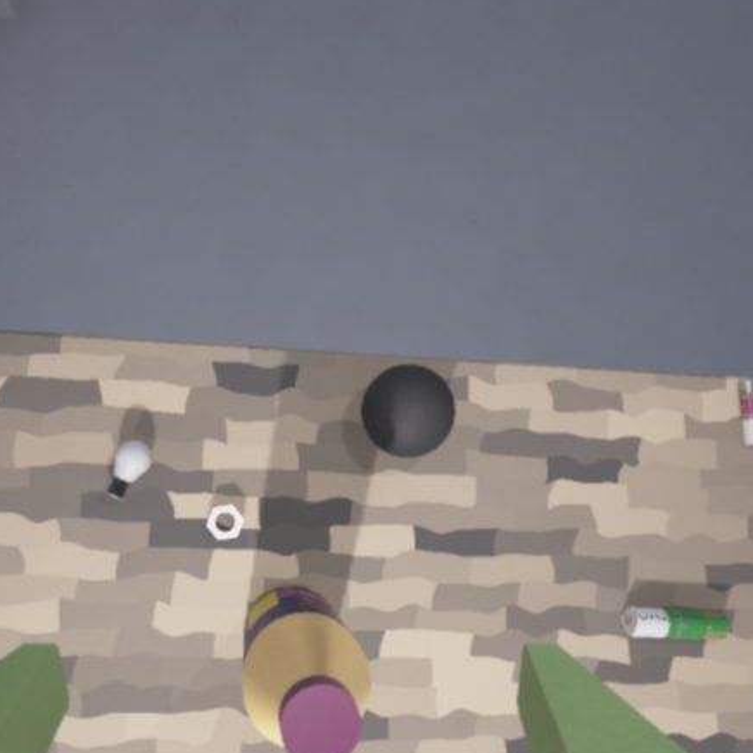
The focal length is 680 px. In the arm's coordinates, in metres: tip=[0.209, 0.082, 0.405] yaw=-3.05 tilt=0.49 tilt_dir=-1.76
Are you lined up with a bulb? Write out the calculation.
Bulb: at (128, 467)
Where the gripper would land: (258, 540)
Gap right in the picture ~ -0.076 m
Gap up in the picture ~ 0.045 m
Picture right, in the arm's axes = (cos(yaw), sin(yaw)) = (cos(-3.05), sin(-3.05)) = (-0.996, -0.091)
Picture up, in the arm's axes = (-sin(yaw), cos(yaw)) = (0.091, -0.996)
Move = gap right * picture right + gap up * picture up = -0.076 * (-0.996, -0.091) + 0.045 * (0.091, -0.996) = (0.080, -0.038) m
Target = tip + move = (0.209, 0.082) + (0.080, -0.038) = (0.289, 0.044) m
Distance to move = sqrt(0.080**2 + (-0.038)**2) = 0.089 m
Lined up (within 0.02 m)? 0.089 >= 0.02, so no
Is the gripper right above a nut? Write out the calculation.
Nut: at (213, 522)
Where the gripper would land: (258, 540)
Gap right in the picture ~ -0.028 m
Gap up in the picture ~ 0.013 m
Picture right, in the arm's axes = (cos(yaw), sin(yaw)) = (cos(-3.05), sin(-3.05)) = (-0.996, -0.091)
Picture up, in the arm's axes = (-sin(yaw), cos(yaw)) = (0.091, -0.996)
Move = gap right * picture right + gap up * picture up = -0.028 * (-0.996, -0.091) + 0.013 * (0.091, -0.996) = (0.029, -0.010) m
Target = tip + move = (0.209, 0.082) + (0.029, -0.010) = (0.238, 0.072) m
Distance to move = sqrt(0.029**2 + (-0.010)**2) = 0.031 m
Lined up (within 0.02 m)? 0.031 >= 0.02, so no
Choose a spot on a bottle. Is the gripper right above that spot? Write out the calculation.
Bottle: at (306, 667)
Where the gripper would land: (258, 540)
Gap right in the picture ~ 0.016 m
Gap up in the picture ~ -0.040 m
Picture right, in the arm's axes = (cos(yaw), sin(yaw)) = (cos(-3.05), sin(-3.05)) = (-0.996, -0.091)
Picture up, in the arm's axes = (-sin(yaw), cos(yaw)) = (0.091, -0.996)
Move = gap right * picture right + gap up * picture up = 0.016 * (-0.996, -0.091) + (-0.040) * (0.091, -0.996) = (-0.020, 0.038) m
Target = tip + move = (0.209, 0.082) + (-0.020, 0.038) = (0.189, 0.120) m
Distance to move = sqrt((-0.020)**2 + 0.038**2) = 0.043 m
Lined up (within 0.02 m)? 0.043 >= 0.02, so no
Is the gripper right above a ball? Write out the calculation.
Ball: at (408, 411)
Where the gripper would land: (258, 540)
Gap right in the picture ~ 0.082 m
Gap up in the picture ~ 0.075 m
Picture right, in the arm's axes = (cos(yaw), sin(yaw)) = (cos(-3.05), sin(-3.05)) = (-0.996, -0.091)
Picture up, in the arm's axes = (-sin(yaw), cos(yaw)) = (0.091, -0.996)
Move = gap right * picture right + gap up * picture up = 0.082 * (-0.996, -0.091) + 0.075 * (0.091, -0.996) = (-0.075, -0.082) m
Target = tip + move = (0.209, 0.082) + (-0.075, -0.082) = (0.134, 0.000) m
Distance to move = sqrt((-0.075)**2 + (-0.082)**2) = 0.111 m
Lined up (within 0.02 m)? 0.111 >= 0.02, so no
